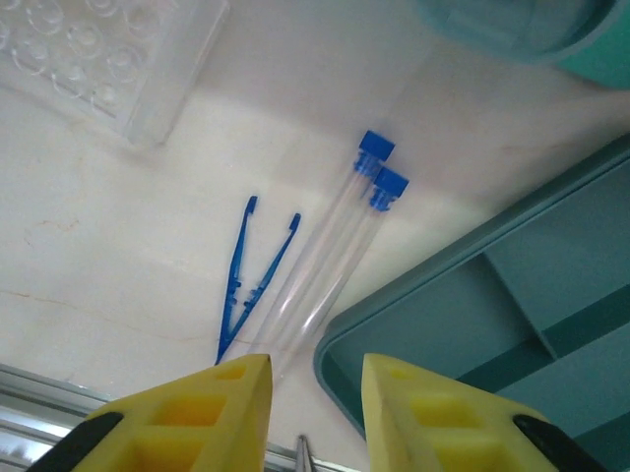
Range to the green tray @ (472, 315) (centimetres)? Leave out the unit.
21.4
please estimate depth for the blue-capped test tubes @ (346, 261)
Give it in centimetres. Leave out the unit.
21.4
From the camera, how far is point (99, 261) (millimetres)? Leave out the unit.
224
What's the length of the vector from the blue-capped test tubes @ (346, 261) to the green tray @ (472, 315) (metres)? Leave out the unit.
0.077
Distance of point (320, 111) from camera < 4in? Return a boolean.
false
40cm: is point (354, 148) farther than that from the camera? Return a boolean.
false
